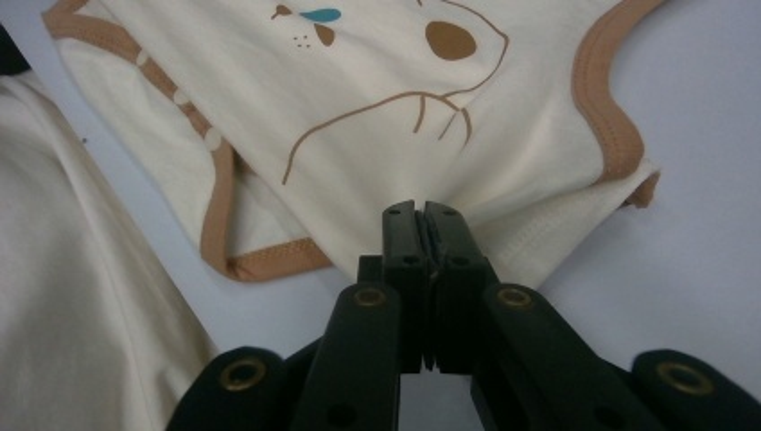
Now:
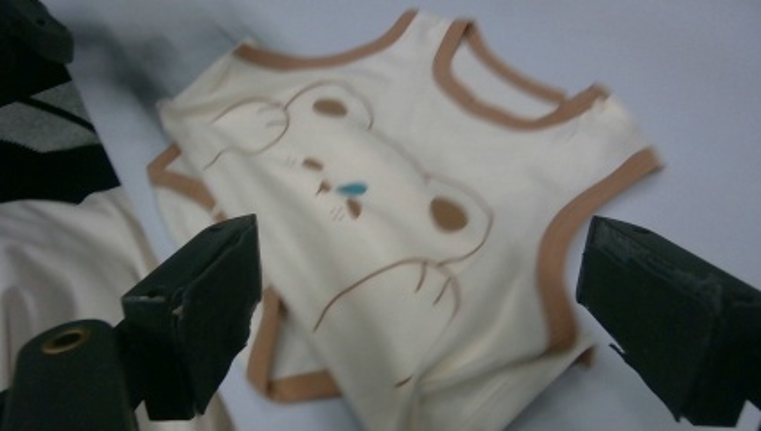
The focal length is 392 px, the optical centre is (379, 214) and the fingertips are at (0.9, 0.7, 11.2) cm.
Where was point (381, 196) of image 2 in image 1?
[361, 21]
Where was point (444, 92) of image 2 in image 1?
out of view
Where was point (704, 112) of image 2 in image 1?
out of view
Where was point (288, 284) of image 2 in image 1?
[239, 128]
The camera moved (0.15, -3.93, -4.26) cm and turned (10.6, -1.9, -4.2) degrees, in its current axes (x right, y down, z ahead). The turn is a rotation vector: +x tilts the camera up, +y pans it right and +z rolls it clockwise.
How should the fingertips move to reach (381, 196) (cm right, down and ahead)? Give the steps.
Match in image 1: (361, 21)
Lens distortion: small
Corrected for the turn = (361, 21) rotated by (-10.6, 1.9, 4.2) degrees = (385, 104)
Shift in y = 104 - 196 = -92 px
Pixels from centre = 104 - 214 = -110 px
Depth = (focal length · move down - pixels from centre · move ahead) / shift = (392 · (-3.93) - (-110) · (-4.26)) / (-92) = (-1540.56 - 468.6) / (-92) = -2009.16 / (-92) = 21.8 cm
Right of the camera = (x - centre x) · depth / focal length = (381 - 379) · 21.8 / 392 = 0.1 cm
Down from the camera = (y - centre y) · depth / focal length = (196 - 214) · 21.8 / 392 = -1.0 cm
Offset = (right, down, depth) - fingertips = (0.1, -1.0, 21.8) - (0.9, 0.7, 11.2) = (-0.8, -1.7, 10.6) cm
Between the fingers? no
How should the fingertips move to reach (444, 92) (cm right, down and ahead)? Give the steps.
Match in image 1: out of view, so can't triangulate
Depth ≈ 26.8 cm
Right of the camera = (x - centre x) · depth / focal length = (444 - 379) · 26.8 / 392 = 4.4 cm
Down from the camera = (y - centre y) · depth / focal length = (92 - 214) · 26.8 / 392 = -8.3 cm
Offset = (right, down, depth) - fingertips = (4.4, -8.3, 26.8) - (0.9, 0.7, 11.2) = (3.5, -9.0, 15.6) cm
Between the fingers? no
